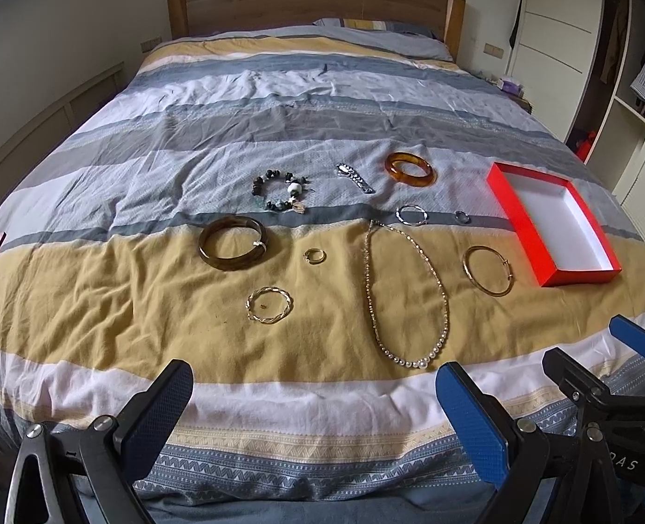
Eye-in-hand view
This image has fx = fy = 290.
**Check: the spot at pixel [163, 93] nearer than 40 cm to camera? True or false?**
False.

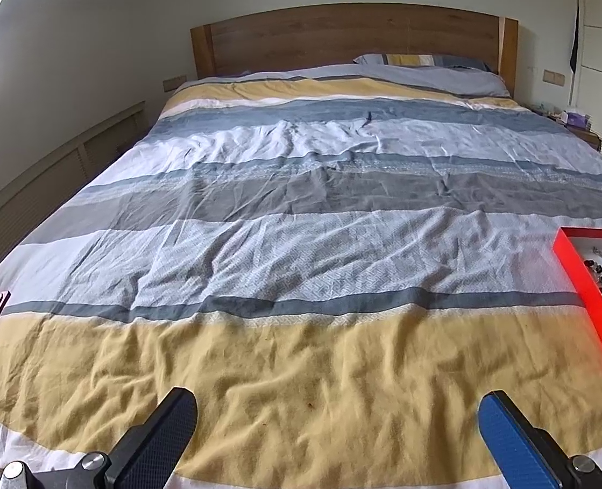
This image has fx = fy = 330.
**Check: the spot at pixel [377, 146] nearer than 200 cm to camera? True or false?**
True.

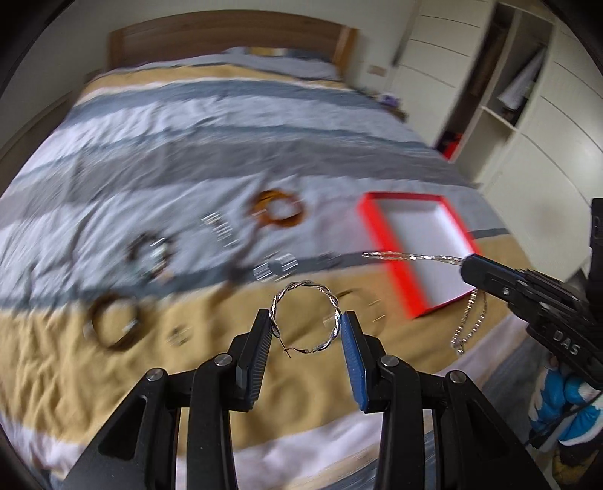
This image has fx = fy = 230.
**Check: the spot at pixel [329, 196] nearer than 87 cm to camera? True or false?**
True.

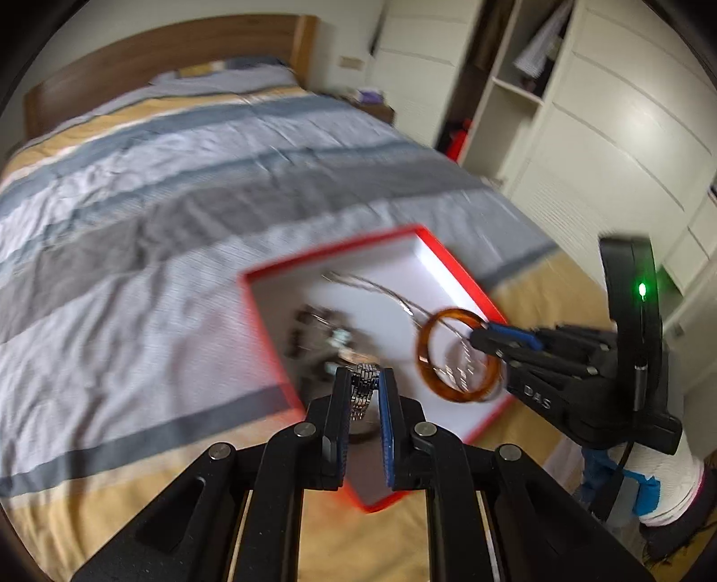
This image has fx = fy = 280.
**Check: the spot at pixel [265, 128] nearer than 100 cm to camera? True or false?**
True.

